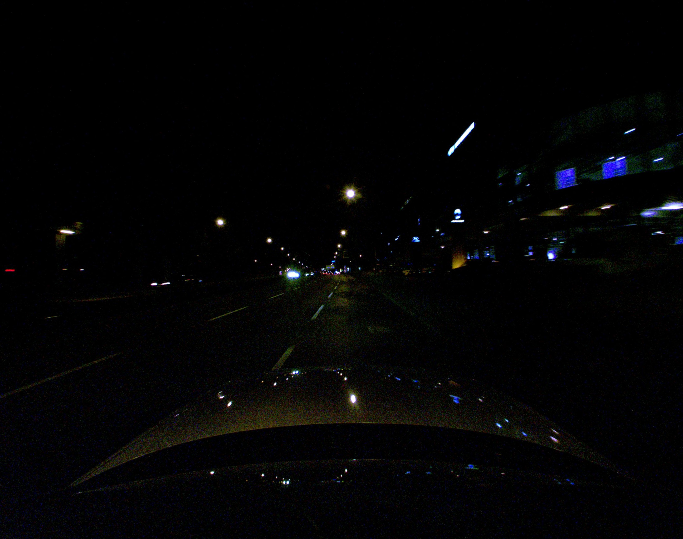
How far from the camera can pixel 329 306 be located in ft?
34.6

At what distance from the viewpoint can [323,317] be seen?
8.20 metres

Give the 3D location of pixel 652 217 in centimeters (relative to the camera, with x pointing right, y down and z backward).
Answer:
(3104, -505, -2592)

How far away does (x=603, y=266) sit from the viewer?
33.1ft

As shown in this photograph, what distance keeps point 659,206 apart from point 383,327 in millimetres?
30066

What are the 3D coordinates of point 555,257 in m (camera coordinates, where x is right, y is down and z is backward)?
(9.61, -0.47, -11.74)

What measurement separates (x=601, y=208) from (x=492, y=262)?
10.5 meters

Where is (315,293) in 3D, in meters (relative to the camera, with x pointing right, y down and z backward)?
(-1.90, 1.60, -15.98)

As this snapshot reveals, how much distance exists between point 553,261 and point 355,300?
905 centimetres

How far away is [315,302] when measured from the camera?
11917 mm

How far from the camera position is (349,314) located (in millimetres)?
8624

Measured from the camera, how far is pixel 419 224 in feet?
71.9

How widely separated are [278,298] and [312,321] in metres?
6.70

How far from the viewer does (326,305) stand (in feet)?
36.4

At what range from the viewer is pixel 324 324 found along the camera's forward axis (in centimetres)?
711

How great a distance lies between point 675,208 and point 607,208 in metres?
6.72

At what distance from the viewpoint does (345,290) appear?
18151 millimetres
